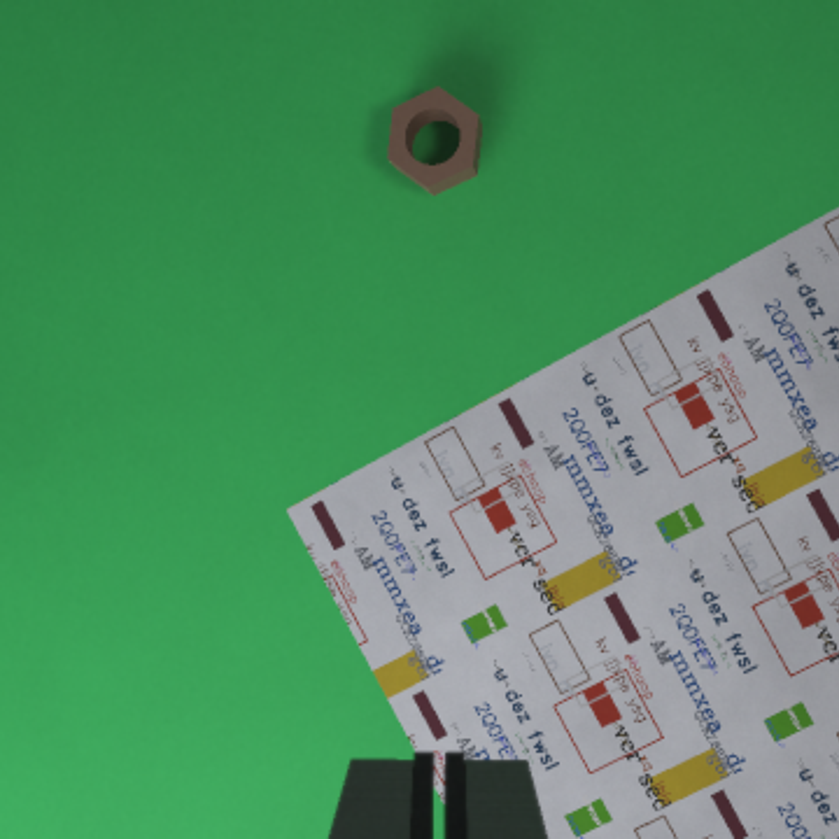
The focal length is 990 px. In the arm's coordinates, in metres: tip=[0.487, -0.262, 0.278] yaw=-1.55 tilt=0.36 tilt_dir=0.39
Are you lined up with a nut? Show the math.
Nut: at (429, 113)
Going straight down, the gripper lands at: (538, 505)
Error right in the image ≈ -0.042 m
Error up in the image ≈ 0.147 m
Image right, in the arm's axes = (cos(yaw), sin(yaw)) = (cos(-1.55), sin(-1.55)) = (0.021, -1.000)
Image up, in the arm's axes = (-sin(yaw), cos(yaw)) = (1.000, 0.021)
Move = error right × image right + error up × image up = -0.042 × (0.021, -1.000) + 0.147 × (1.000, 0.021) = (0.146, 0.045) m
Goal = tip + move = (0.487, -0.262) + (0.146, 0.045) = (0.633, -0.217) m
Length of the move = √(0.146² + 0.045²) = 0.153 m
Lined up (within 0.02 m)? 0.153 ≥ 0.02, so no
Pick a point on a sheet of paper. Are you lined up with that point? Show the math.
Sheet of paper: at (788, 534)
Going straight down, the gripper lands at: (538, 505)
Error right in the image ≈ 0.093 m
Error up in the image ≈ -0.009 m
Image right, in the arm's axes = (cos(yaw), sin(yaw)) = (cos(-1.55), sin(-1.55)) = (0.021, -1.000)
Image up, in the arm's axes = (-sin(yaw), cos(yaw)) = (1.000, 0.021)
Move = error right × image right + error up × image up = 0.093 × (0.021, -1.000) + (-0.009) × (1.000, 0.021) = (-0.007, -0.093) m
Goal = tip + move = (0.487, -0.262) + (-0.007, -0.093) = (0.480, -0.355) m
Length of the move = √((-0.007)² + (-0.093)²) = 0.093 m
Lined up (within 0.02 m)? 0.093 ≥ 0.02, so no
